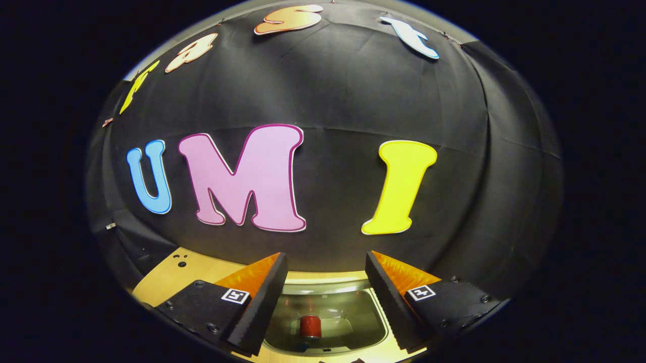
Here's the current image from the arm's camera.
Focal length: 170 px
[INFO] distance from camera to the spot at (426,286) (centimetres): 6.3
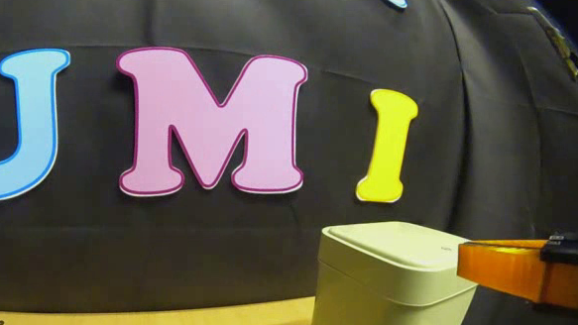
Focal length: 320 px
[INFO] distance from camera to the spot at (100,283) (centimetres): 51.4
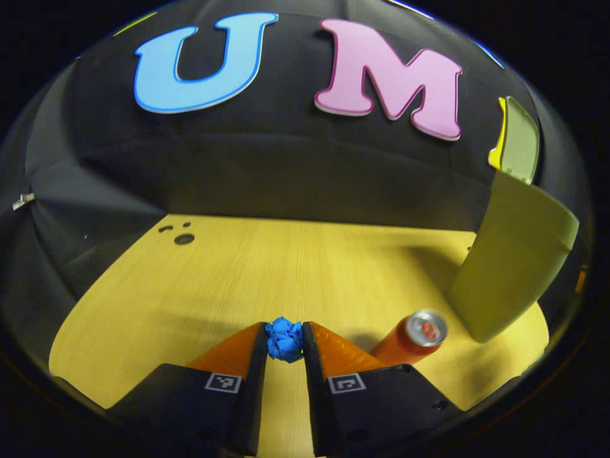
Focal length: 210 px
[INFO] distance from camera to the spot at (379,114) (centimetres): 33.9
